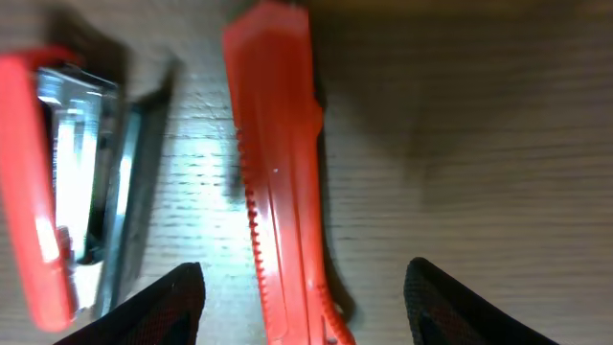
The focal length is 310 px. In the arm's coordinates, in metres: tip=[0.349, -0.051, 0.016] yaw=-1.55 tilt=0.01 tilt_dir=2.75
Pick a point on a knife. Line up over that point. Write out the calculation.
Knife: pixel (283, 182)
Spot straight below the gripper: (303, 255)
Gap right in the picture ~ -0.006 m
Gap up in the picture ~ 0.028 m
Picture right, in the arm's axes = (cos(yaw), sin(yaw)) = (cos(-1.55), sin(-1.55)) = (0.021, -1.000)
Picture up, in the arm's axes = (-sin(yaw), cos(yaw)) = (1.000, 0.021)
Move = gap right * picture right + gap up * picture up = -0.006 * (0.021, -1.000) + 0.028 * (1.000, 0.021) = (0.028, 0.007) m
Goal = tip + move = (0.349, -0.051) + (0.028, 0.007) = (0.377, -0.044) m
Length of the move = sqrt(0.028**2 + 0.007**2) = 0.029 m
Lined up before the move (within 0.02 m)? 0.029 >= 0.02, so no
